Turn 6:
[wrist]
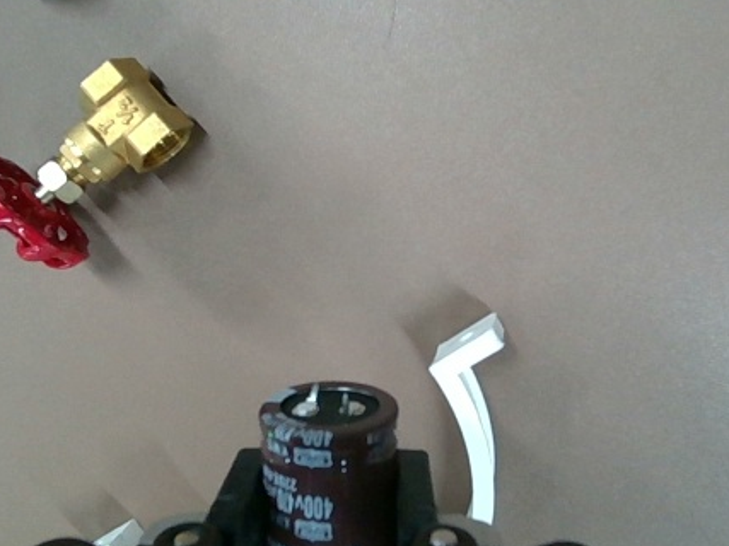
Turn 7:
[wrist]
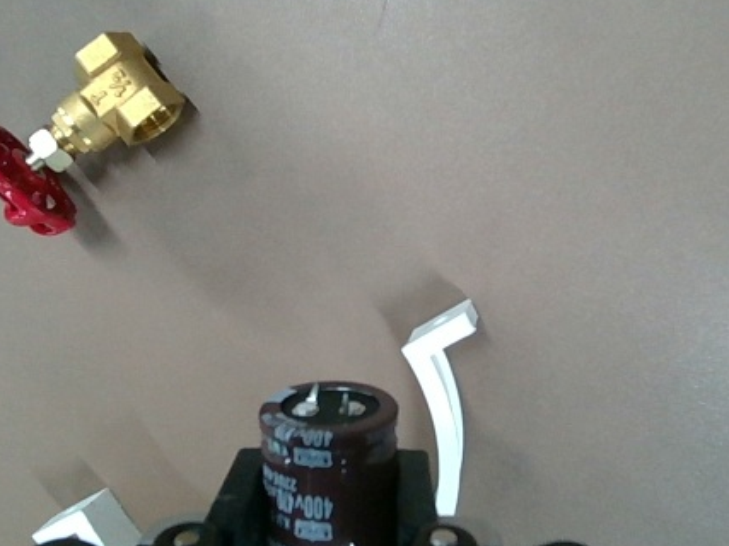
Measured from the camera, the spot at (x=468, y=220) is 24.2 centimetres away.
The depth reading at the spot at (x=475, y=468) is 25.7 centimetres.
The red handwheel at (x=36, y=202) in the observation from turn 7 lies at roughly 23.3 centimetres from the camera.
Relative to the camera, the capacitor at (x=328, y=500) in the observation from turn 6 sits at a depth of 13.3 centimetres.
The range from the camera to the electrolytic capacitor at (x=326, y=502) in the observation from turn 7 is 13.3 centimetres.
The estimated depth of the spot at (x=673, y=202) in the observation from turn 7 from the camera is 22.8 centimetres.
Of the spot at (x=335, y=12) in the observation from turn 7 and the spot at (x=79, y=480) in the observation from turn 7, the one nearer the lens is the spot at (x=335, y=12) in the observation from turn 7.
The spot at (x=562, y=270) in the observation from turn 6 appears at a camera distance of 23.4 centimetres.
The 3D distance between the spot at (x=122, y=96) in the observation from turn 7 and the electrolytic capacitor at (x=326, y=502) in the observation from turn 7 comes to 16.8 centimetres.
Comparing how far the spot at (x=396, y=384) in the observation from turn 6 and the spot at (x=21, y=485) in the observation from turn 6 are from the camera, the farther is the spot at (x=21, y=485) in the observation from turn 6.
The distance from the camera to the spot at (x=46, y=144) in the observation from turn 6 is 26.2 centimetres.
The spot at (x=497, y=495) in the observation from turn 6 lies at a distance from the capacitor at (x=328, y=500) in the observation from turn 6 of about 13.9 centimetres.
